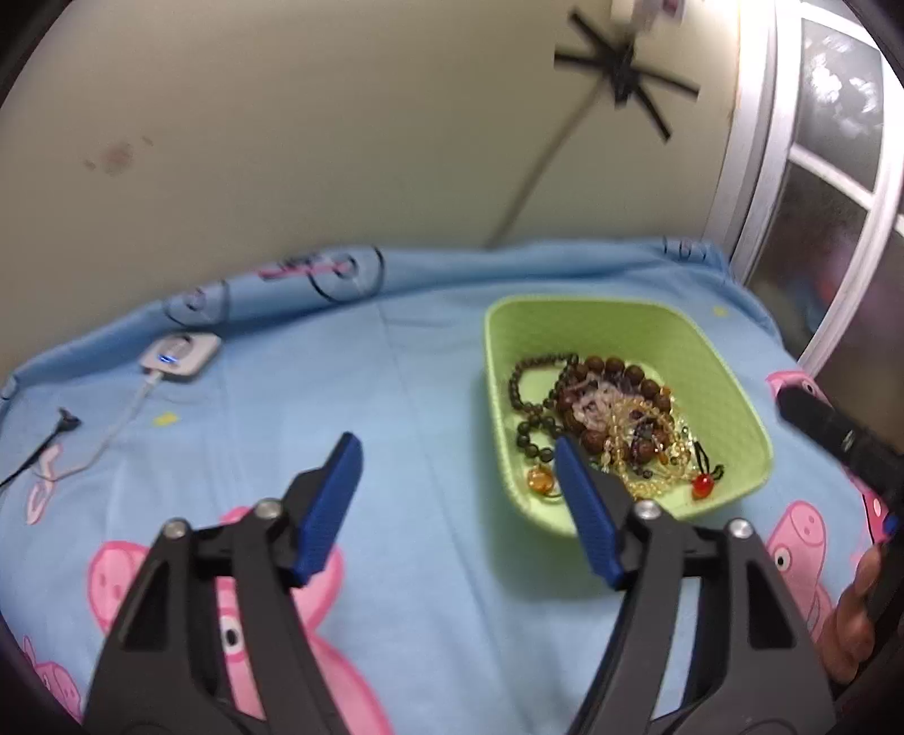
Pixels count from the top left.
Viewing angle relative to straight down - 44°
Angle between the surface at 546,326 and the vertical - 21°
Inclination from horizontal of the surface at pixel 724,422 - 75°
